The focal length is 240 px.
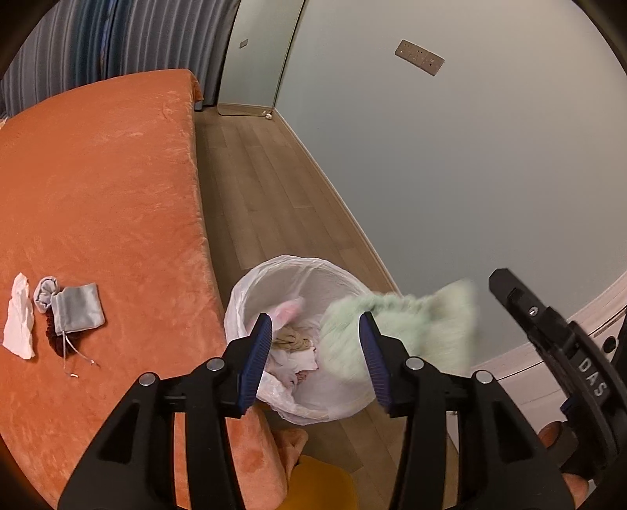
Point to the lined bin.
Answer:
(274, 271)

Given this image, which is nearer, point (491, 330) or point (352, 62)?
point (491, 330)

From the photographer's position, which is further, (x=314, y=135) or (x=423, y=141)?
(x=314, y=135)

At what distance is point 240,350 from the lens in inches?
3.62

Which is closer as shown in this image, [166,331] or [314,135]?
[166,331]

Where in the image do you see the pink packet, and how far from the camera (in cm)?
[289,311], 42.4 cm

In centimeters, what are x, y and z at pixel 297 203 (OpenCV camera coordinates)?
(-9.2, -27.1, 126.3)

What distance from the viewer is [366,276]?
1.136m

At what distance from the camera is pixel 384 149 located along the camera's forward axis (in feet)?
3.209

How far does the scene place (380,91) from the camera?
0.898 meters

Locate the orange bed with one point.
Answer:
(98, 188)

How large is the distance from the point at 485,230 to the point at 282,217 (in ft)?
2.960

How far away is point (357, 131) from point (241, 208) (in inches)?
27.15

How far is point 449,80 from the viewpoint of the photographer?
61.1 cm

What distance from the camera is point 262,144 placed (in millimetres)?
1507

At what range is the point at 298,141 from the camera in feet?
5.138

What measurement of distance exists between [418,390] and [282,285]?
0.352 meters

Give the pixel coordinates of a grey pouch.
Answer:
(77, 308)

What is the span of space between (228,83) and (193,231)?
1734 millimetres

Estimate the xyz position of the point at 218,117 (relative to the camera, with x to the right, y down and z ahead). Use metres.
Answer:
(-0.752, -1.082, 1.567)

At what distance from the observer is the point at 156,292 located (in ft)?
0.995
